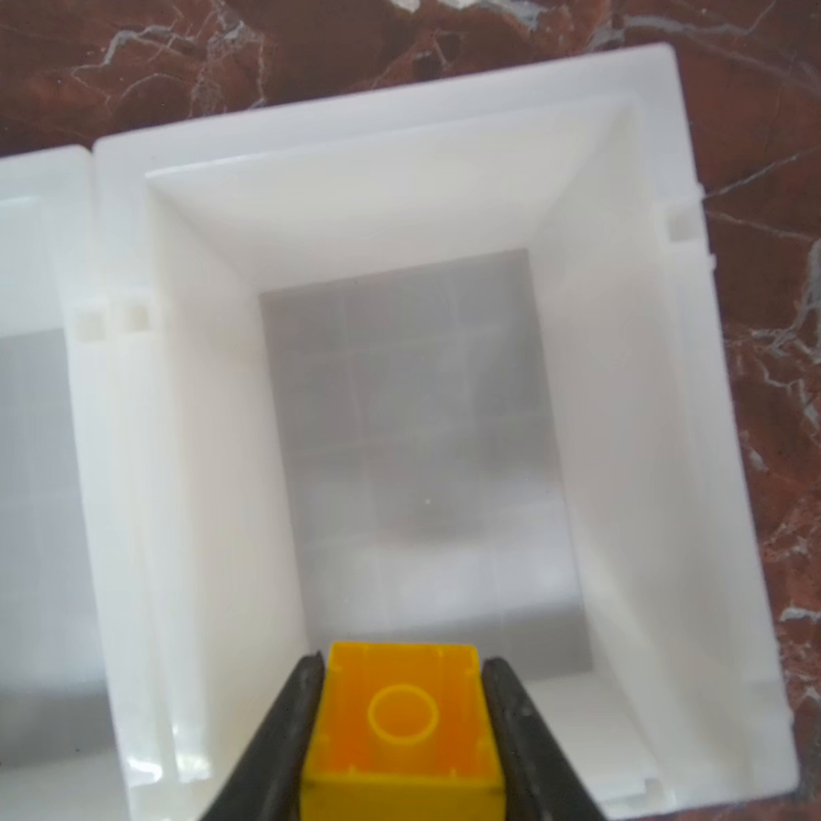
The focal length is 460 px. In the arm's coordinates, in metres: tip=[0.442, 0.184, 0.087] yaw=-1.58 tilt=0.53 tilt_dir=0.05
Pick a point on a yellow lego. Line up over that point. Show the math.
Yellow lego: at (401, 759)
Where the gripper would land: (391, 677)
Gap right in the picture ≈ 0.002 m
Gap up in the picture ≈ -0.001 m
Picture right, in the arm's axes = (cos(yaw), sin(yaw)) = (cos(-1.58), sin(-1.58)) = (-0.009, -1.000)
Picture up, in the arm's axes = (-sin(yaw), cos(yaw)) = (1.000, -0.009)
Move = gap right × picture right + gap up × picture up = 0.002 × (-0.009, -1.000) + (-0.001) × (1.000, -0.009) = (-0.001, -0.002) m
New position = tip + move = (0.442, 0.184) + (-0.001, -0.002) = (0.441, 0.182) m
Distance to move = √((-0.001)² + (-0.002)²) = 0.002 m
Lined up before the move (within 0.02 m)? 0.002 < 0.02, so yes
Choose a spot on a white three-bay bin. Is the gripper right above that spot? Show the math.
White three-bay bin: at (219, 395)
Where the gripper would land: (391, 677)
Gap right in the picture ≈ -0.044 m
Gap up in the picture ≈ 0.057 m
Picture right, in the arm's axes = (cos(yaw), sin(yaw)) = (cos(-1.58), sin(-1.58)) = (-0.009, -1.000)
Picture up, in the arm's axes = (-sin(yaw), cos(yaw)) = (1.000, -0.009)
Move = gap right × picture right + gap up × picture up = -0.044 × (-0.009, -1.000) + 0.057 × (1.000, -0.009) = (0.057, 0.043) m
New position = tip + move = (0.442, 0.184) + (0.057, 0.043) = (0.499, 0.227) m
Distance to move = √(0.057² + 0.043²) = 0.071 m
Lined up (within 0.02 m)? 0.071 ≥ 0.02, so no
